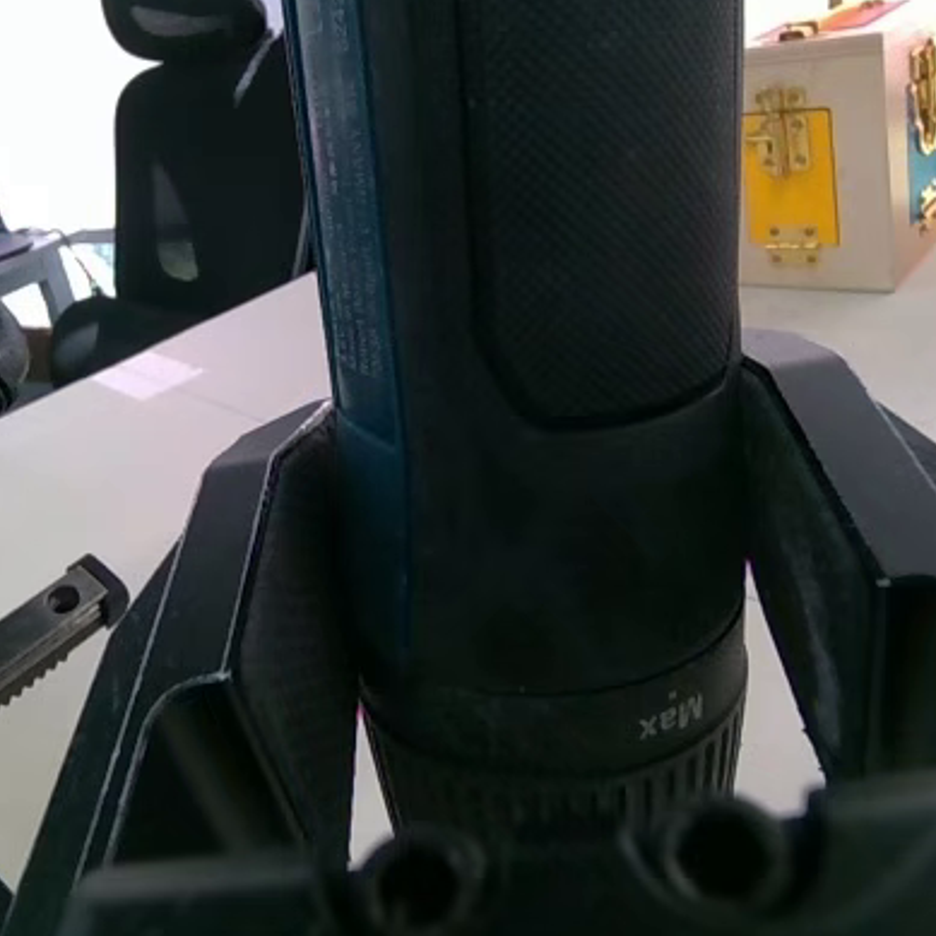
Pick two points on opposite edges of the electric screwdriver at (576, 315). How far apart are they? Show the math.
Physical size: about 3.3 cm
Edge pixels: (325, 316), (736, 315)
Size in the image = sqrt((736 - 325)^2 + (316 - 315)^2) = 411 px
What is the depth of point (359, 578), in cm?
8.3
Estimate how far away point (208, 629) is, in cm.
6.4
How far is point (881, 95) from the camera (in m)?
0.523
